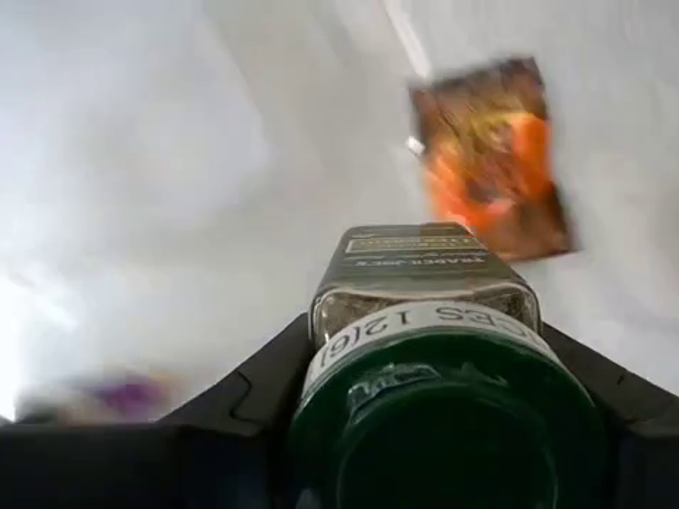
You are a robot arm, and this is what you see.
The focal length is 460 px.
1. The green-lidded spice jar at pixel <426, 289> — depth (cm)?
8.5
2. How far from the camera would you say the surface at <53, 340> is (cm)?
36.6
3. How far away from the viewer does the surface at <74, 105> sit (cm)?
37.3
4. Between the surface at <350, 164> and the surface at <563, 352>, which is at greater depth?
surface at <350, 164>
5. Between the surface at <350, 164> and the green-lidded spice jar at pixel <426, 289>, what's the distance (cm)?
22.8
6. the depth at the surface at <287, 209> (cm)?
31.5
7. What's the depth to the surface at <275, 96> (cm)?
32.2
8. Under 85 cm from the camera, the surface at <6, 324>?
Yes.
